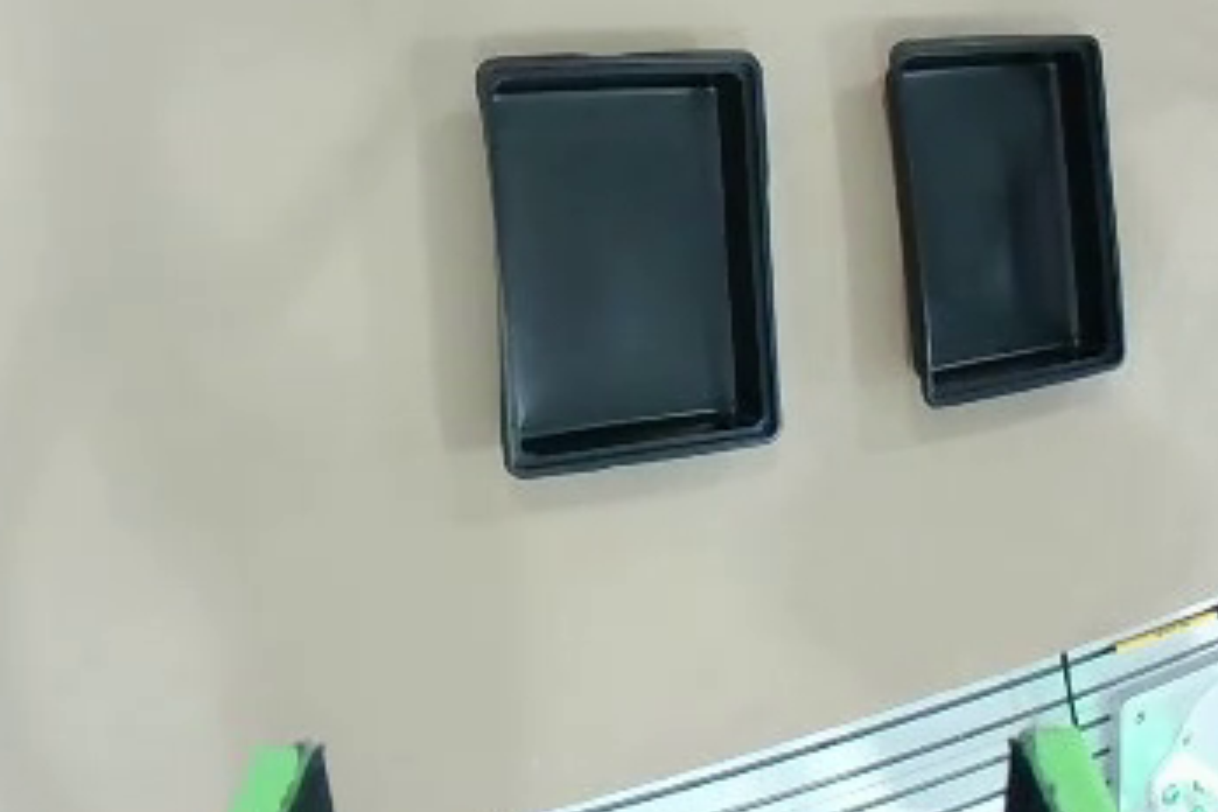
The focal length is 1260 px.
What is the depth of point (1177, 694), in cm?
95.0
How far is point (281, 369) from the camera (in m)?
0.557
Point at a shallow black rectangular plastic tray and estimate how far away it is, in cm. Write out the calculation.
Location: (624, 159)
Opposite edges: (617, 56), (645, 461)
Size in the image = sqrt((645 - 617)^2 + (461 - 56)^2) = 406 px
Real size ≈ 19.0 cm
Depth = focal length * real size / size in the image = 1260 * 19.0 / 406 = 59.0 cm
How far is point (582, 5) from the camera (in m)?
0.585
